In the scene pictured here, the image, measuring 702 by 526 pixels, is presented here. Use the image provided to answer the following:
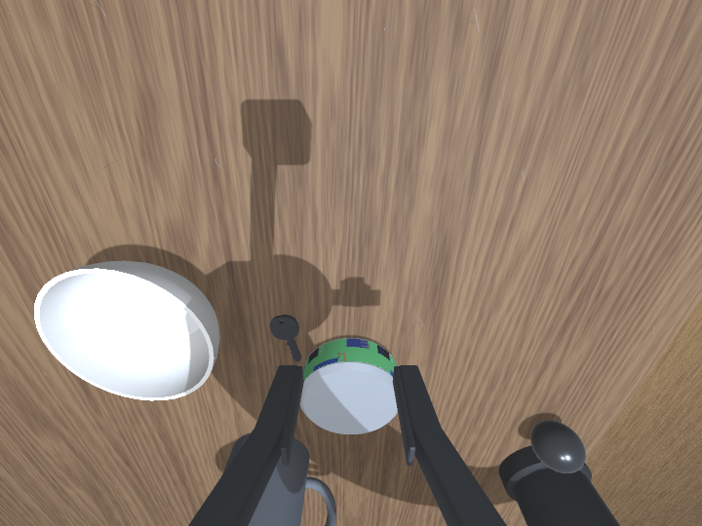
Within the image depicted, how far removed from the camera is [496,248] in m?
0.199

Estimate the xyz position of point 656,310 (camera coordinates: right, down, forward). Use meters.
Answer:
(0.246, 0.038, 0.221)

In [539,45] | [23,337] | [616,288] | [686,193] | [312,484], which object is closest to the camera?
[539,45]

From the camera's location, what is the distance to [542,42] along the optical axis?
0.146 m

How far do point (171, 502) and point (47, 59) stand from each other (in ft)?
1.569

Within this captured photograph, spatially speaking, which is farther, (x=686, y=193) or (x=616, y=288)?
(x=616, y=288)

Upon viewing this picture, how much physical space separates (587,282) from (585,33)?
16.2cm

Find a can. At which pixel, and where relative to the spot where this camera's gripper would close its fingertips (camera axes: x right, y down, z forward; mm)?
[349,387], offset (0, 47, 91)

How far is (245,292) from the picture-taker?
217 mm

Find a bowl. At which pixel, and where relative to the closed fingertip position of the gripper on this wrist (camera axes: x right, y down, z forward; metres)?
[130, 328], offset (-0.177, 0.004, 0.100)

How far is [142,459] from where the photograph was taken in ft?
1.041

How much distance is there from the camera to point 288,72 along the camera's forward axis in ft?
0.502

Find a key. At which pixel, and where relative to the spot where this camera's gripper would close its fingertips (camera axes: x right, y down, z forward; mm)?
(287,332), offset (-52, 10, 109)

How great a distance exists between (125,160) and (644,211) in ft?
1.128

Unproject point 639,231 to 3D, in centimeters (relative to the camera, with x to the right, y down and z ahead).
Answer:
(20.2, -2.2, 19.2)

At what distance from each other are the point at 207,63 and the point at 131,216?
11.4cm

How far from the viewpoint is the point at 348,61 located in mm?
151

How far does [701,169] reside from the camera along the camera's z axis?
17.4cm

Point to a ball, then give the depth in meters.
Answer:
[558, 446], 0.249 meters

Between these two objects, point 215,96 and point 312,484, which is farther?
point 312,484

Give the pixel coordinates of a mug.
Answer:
[288,490]

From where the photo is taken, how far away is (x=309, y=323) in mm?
230
